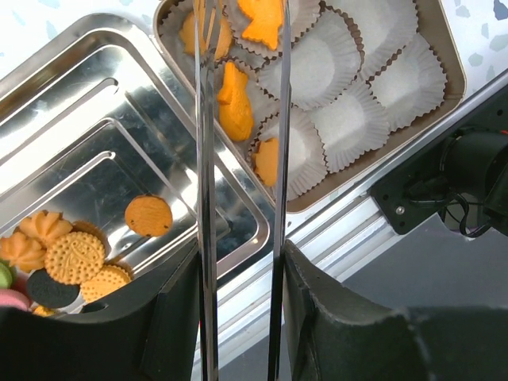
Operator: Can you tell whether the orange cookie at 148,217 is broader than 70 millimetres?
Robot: no
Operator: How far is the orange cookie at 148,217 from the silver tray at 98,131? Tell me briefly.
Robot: Roughly 88 millimetres in a straight line.
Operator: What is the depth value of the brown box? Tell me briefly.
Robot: 239 millimetres, roughly.
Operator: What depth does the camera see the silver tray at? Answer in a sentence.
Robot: The silver tray sits about 267 millimetres away.
